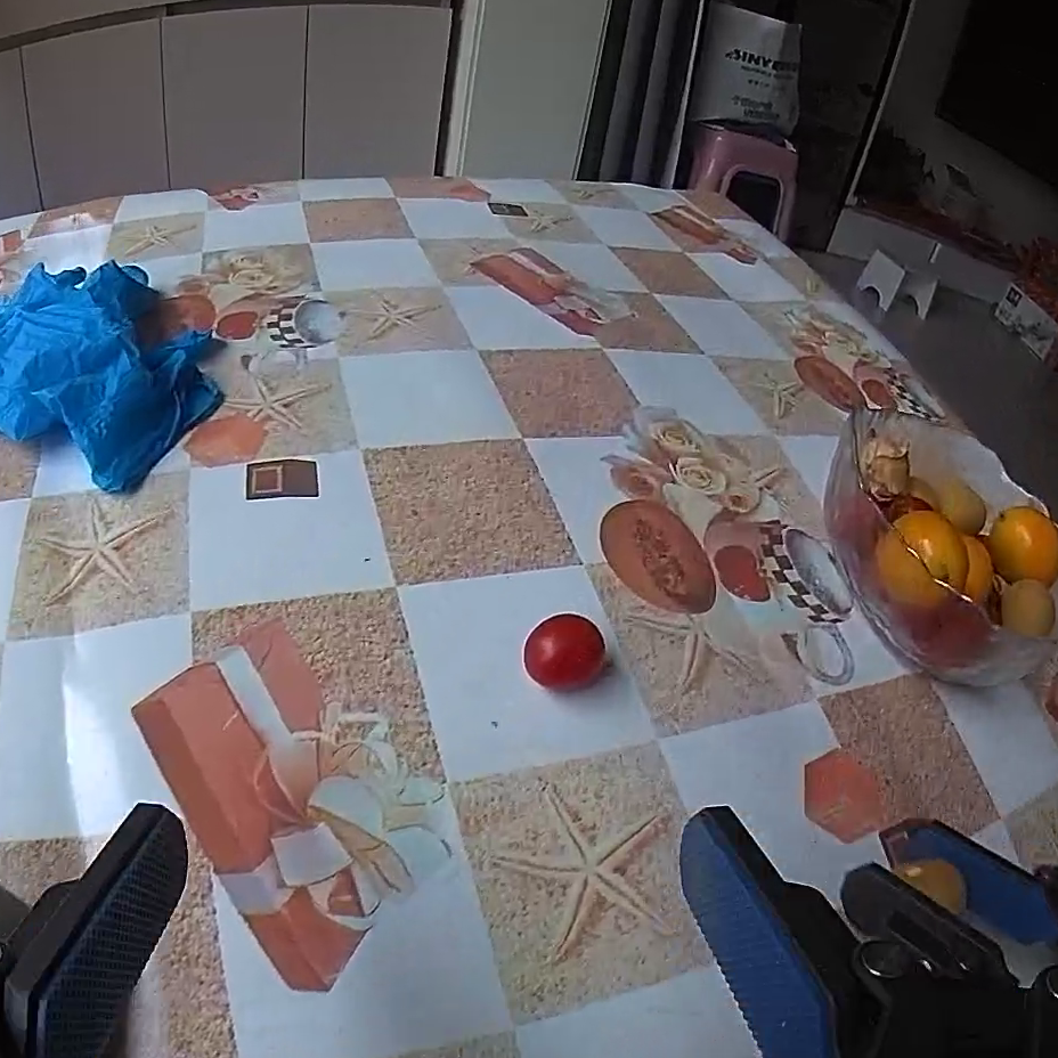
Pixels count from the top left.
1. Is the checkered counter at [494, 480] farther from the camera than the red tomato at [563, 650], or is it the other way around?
The checkered counter is deeper.
